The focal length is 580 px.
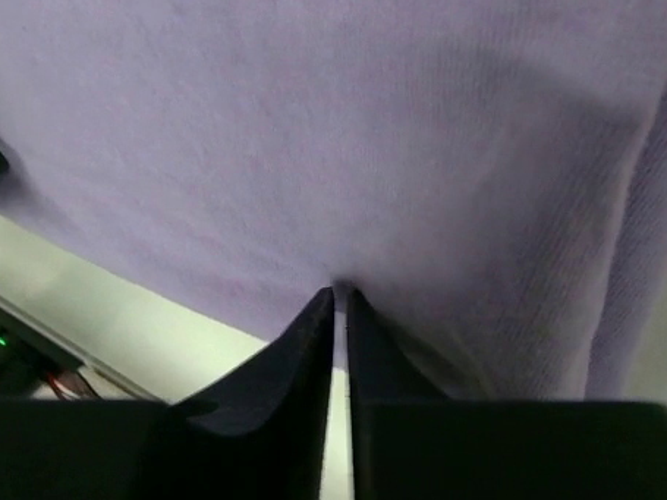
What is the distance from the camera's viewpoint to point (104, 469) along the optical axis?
1.31 inches

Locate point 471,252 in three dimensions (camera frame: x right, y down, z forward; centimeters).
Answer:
(2.7, 0.1, 11.0)

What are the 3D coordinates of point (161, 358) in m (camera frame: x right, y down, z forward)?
(-0.091, 0.058, 0.315)

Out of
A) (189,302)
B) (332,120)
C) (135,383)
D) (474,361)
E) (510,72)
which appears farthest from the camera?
(135,383)

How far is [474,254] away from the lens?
11.0 cm

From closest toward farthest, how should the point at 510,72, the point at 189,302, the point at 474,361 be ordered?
the point at 510,72 → the point at 474,361 → the point at 189,302

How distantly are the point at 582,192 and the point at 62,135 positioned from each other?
0.549 ft

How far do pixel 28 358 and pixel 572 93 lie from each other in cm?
51.3

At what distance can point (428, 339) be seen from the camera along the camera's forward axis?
140 millimetres

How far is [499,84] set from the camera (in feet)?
0.27

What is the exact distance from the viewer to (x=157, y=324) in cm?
27.8

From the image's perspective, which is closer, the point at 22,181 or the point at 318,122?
the point at 318,122

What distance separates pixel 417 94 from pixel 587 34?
29 millimetres

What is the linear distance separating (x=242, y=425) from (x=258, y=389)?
0.02 m

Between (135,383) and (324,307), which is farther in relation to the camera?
(135,383)

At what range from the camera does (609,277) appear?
0.10 metres

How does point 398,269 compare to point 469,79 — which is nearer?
point 469,79

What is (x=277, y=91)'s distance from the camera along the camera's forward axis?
11.4 cm

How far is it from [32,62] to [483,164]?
0.14 metres

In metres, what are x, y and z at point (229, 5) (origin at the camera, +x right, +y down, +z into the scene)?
(-0.019, -0.045, 0.105)

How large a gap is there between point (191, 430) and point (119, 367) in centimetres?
37.9

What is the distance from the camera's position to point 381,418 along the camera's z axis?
3.5cm

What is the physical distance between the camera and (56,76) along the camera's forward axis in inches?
6.50
